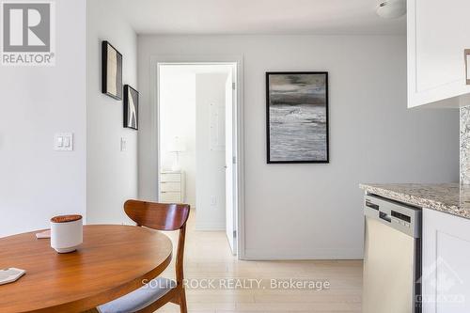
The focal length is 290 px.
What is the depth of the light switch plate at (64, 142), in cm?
182.7
